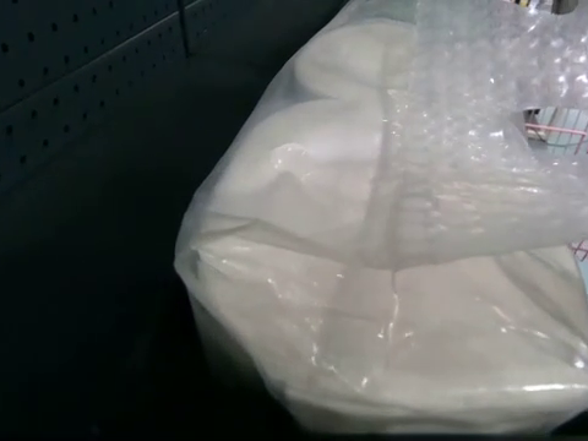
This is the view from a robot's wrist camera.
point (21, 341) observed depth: 21.7 cm
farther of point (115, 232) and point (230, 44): Point (230, 44)
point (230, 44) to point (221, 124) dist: 23.1 cm
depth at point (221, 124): 39.0 cm
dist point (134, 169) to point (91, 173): 3.0 cm
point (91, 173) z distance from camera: 32.0 cm
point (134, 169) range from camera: 32.7 cm
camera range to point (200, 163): 34.0 cm
